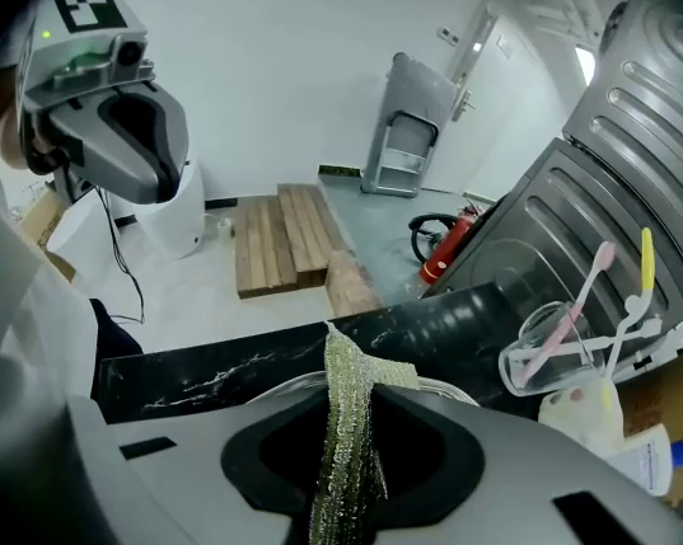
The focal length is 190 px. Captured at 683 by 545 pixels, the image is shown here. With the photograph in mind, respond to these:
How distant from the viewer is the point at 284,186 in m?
1.64

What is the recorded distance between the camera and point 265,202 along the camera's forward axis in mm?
1560

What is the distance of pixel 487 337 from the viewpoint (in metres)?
0.19

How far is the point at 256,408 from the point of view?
2.62 inches

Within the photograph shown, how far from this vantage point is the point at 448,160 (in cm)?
179.7

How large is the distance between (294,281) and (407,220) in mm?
1051

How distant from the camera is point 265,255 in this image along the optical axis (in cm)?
119.4

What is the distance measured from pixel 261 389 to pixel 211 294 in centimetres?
119.0

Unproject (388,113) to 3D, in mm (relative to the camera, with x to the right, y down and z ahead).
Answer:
(313, -1172, 1171)

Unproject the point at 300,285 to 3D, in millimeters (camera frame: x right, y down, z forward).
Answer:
(-245, 75, 1145)

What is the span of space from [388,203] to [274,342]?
5.604 feet

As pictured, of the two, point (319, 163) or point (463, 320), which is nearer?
point (463, 320)

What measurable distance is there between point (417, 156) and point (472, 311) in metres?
1.75

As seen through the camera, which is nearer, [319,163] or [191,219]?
[191,219]

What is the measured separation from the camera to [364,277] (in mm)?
999

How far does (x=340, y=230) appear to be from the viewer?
134.0 centimetres

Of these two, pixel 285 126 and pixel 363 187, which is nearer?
pixel 285 126

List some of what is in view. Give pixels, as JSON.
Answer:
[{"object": "green scourer", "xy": [346, 460]}, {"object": "clear cup", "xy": [556, 346]}]
